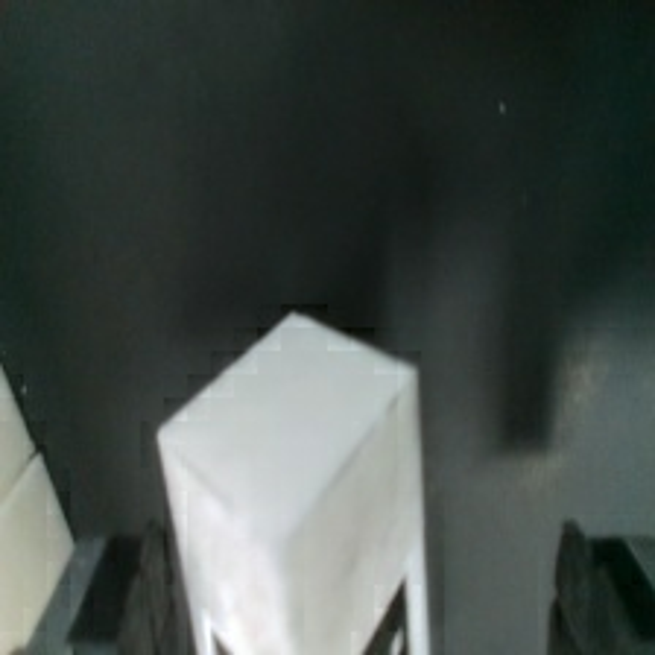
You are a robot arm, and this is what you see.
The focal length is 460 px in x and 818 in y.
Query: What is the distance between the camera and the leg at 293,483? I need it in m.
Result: 0.065
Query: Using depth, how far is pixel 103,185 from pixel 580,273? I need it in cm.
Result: 9.3
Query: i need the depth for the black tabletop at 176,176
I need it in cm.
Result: 9.0
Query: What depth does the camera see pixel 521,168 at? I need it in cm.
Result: 8.4
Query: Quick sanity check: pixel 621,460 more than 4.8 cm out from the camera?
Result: yes
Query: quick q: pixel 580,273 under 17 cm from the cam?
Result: yes
